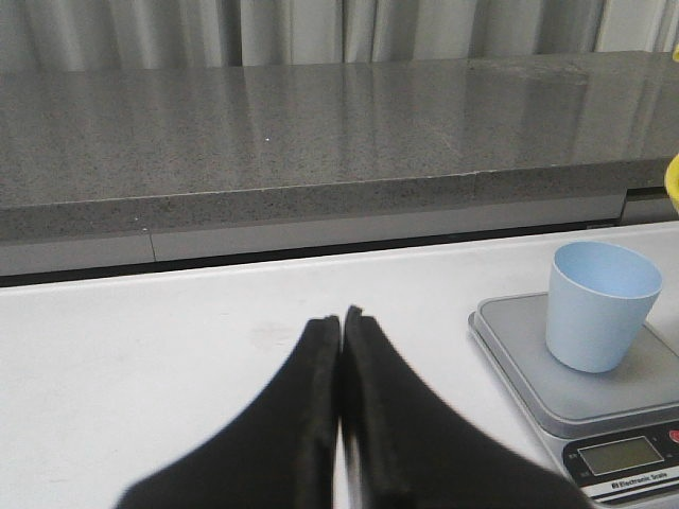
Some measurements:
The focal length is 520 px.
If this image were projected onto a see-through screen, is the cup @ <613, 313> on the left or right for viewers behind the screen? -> left
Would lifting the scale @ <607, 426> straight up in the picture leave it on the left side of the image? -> no
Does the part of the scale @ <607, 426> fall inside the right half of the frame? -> yes
